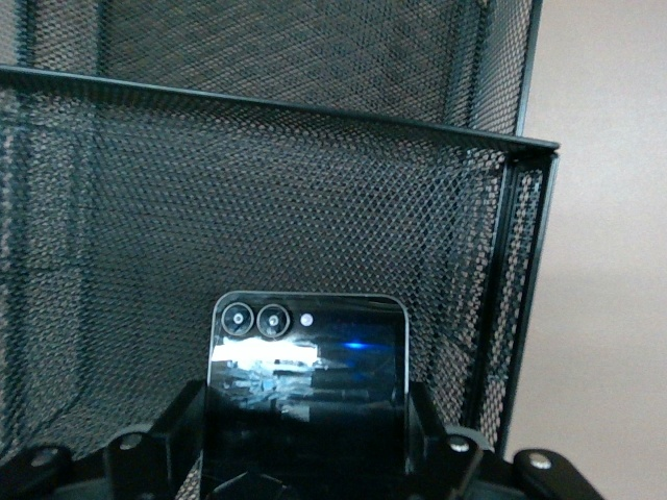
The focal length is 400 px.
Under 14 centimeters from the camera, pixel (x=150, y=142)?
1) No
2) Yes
1)
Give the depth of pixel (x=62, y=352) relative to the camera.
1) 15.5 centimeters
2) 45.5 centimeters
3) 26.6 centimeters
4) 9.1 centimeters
3)
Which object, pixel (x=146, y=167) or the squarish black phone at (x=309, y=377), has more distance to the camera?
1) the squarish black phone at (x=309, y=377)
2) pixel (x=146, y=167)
2)
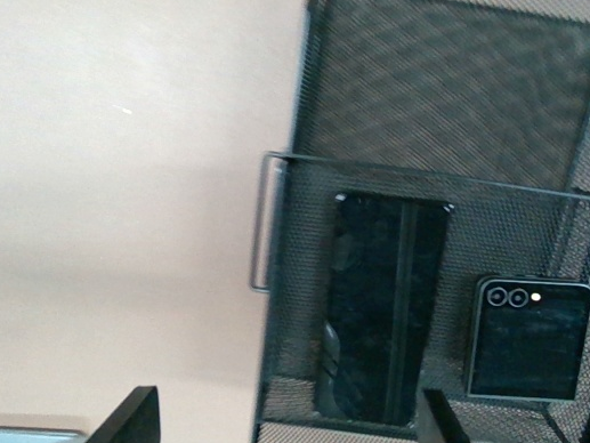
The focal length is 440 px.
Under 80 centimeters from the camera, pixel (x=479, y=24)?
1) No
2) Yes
2)
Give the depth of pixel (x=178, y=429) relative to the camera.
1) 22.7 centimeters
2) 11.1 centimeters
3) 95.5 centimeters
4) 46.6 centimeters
4)
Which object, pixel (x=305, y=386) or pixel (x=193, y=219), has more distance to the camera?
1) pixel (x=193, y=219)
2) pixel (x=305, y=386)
1)
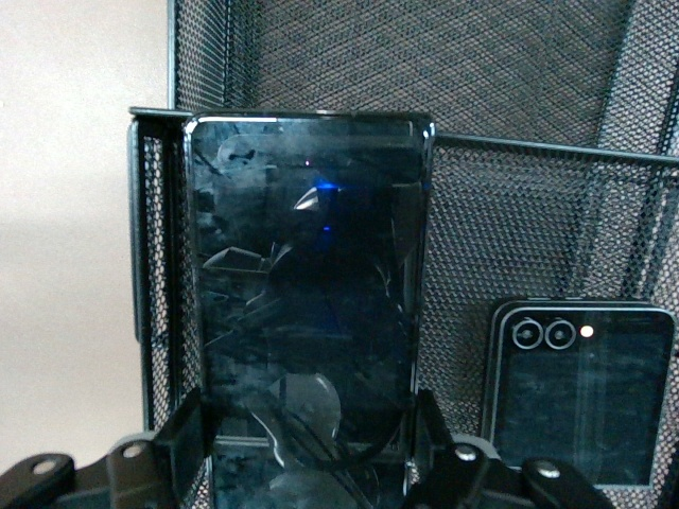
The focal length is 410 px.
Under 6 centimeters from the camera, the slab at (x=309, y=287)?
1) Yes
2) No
2)
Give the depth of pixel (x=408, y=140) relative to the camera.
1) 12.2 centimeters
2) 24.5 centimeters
1)
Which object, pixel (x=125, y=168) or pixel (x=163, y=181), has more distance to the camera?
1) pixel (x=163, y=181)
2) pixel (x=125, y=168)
2)
